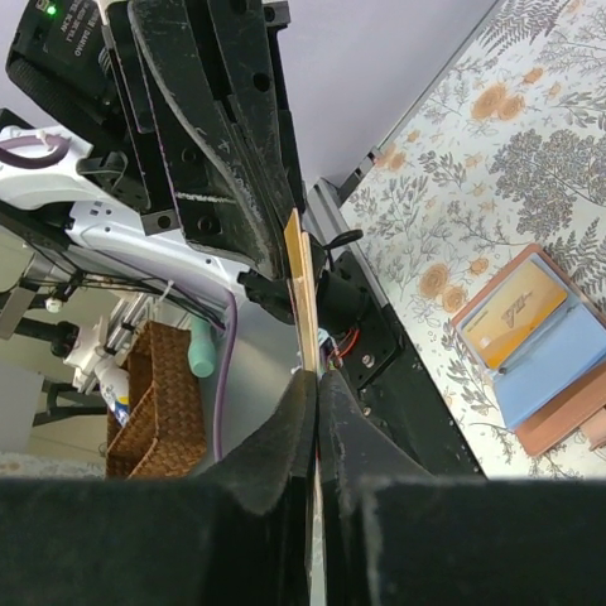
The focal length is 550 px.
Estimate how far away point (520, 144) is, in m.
0.54
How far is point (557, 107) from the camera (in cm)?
52.5
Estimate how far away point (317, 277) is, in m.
0.56
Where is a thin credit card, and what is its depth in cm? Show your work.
Position in the image: (528, 297)
Opposite edges: (476, 349), (548, 276)
Span in pixels = √((548 - 476)² + (349 - 276)²) = 103 px
Real span ≈ 8.5 cm
Distance from the camera = focal length × real span / span in pixels = 550 × 8.5 / 103 = 45.4 cm
